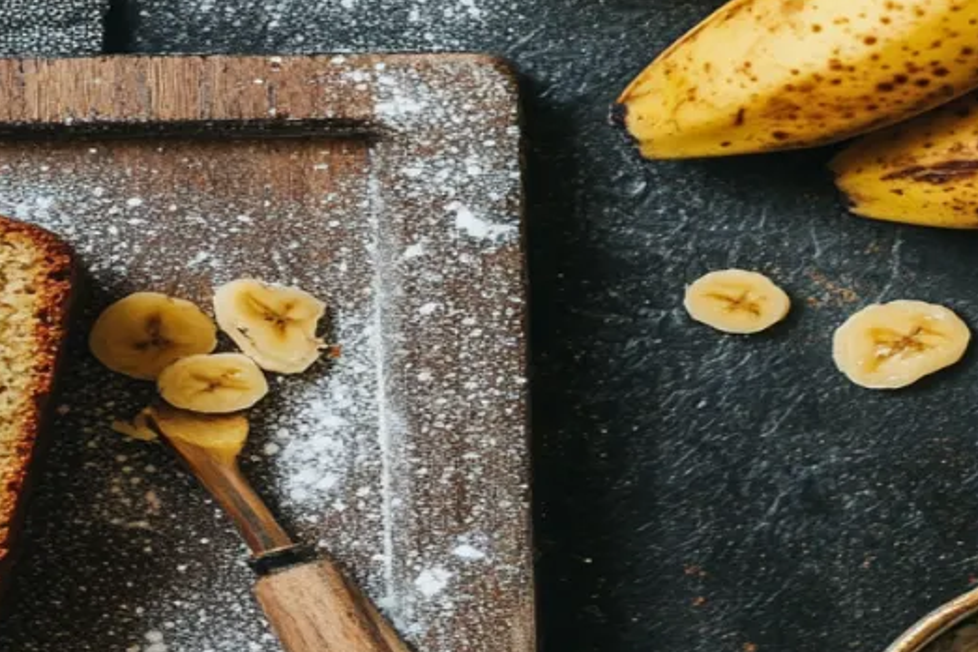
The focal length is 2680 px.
How far into the scene is the fresh banana slice at pixel (898, 341), counting from the camera? 56.4 centimeters
How long is the fresh banana slice at pixel (898, 341) in actual size? 2.8 centimeters
How far back from the lens is the dark wood cutting board at pixel (103, 506)? 55.9 centimeters
Estimate how far the dark wood cutting board at pixel (103, 506) lies from the fresh banana slice at pixel (898, 341) in the physical scene. 17.0 centimeters
